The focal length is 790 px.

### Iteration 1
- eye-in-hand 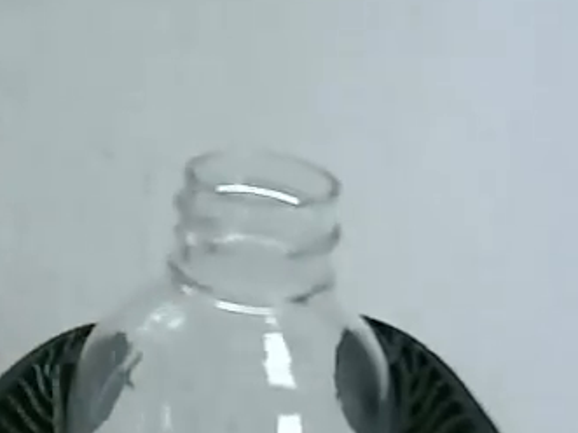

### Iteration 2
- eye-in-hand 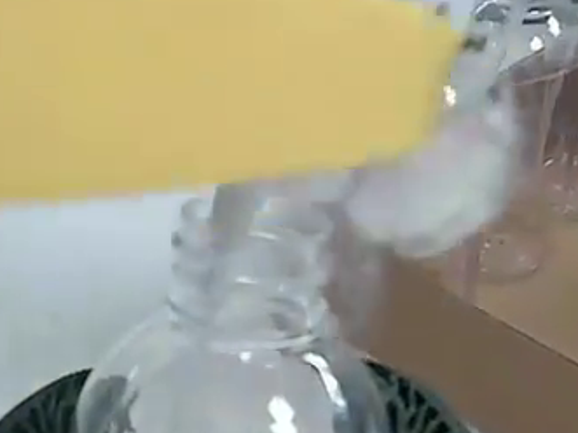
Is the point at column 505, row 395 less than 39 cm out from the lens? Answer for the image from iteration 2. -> yes
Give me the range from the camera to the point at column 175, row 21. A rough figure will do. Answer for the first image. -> 39 cm
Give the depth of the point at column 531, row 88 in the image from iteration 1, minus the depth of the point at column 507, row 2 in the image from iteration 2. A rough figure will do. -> 16 cm
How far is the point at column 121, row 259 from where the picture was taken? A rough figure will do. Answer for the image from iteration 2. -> 30 cm
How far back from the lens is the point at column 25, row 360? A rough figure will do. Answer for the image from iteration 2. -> 26 cm
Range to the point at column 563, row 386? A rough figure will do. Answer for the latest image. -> 23 cm
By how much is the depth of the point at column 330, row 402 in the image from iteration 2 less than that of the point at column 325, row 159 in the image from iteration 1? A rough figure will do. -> 27 cm
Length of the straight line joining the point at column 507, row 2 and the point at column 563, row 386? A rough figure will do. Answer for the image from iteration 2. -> 12 cm
